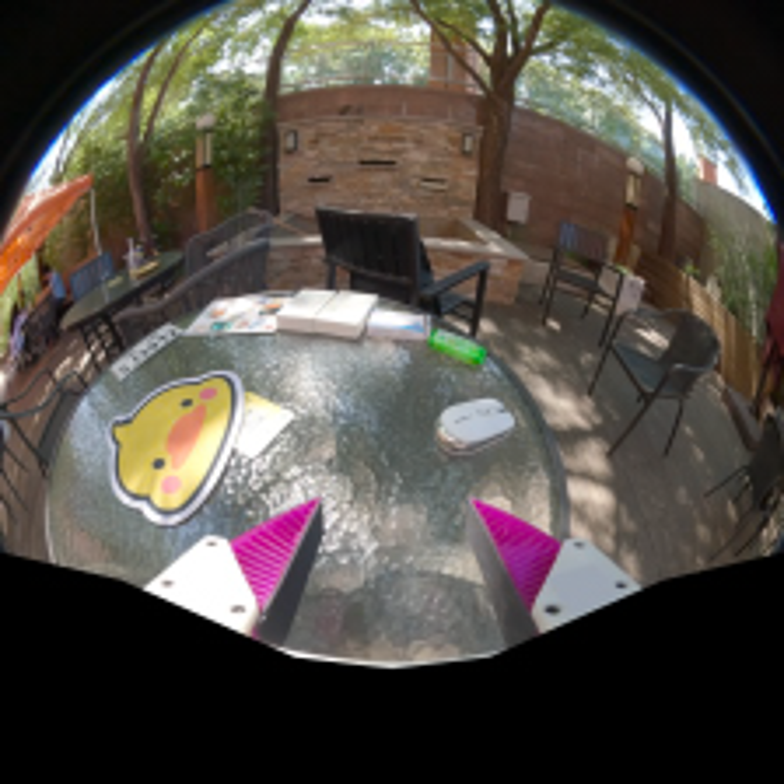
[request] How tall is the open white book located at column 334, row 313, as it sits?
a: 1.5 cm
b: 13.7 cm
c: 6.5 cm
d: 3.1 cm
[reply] d
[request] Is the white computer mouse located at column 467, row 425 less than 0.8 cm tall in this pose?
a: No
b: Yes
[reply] a
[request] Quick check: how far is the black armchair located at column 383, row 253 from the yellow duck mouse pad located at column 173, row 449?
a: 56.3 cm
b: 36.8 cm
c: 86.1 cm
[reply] c
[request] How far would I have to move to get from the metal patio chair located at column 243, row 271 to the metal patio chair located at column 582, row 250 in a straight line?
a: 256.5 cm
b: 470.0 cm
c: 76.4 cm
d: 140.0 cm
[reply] a
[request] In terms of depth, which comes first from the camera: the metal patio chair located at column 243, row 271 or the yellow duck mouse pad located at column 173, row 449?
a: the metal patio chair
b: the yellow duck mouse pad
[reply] b
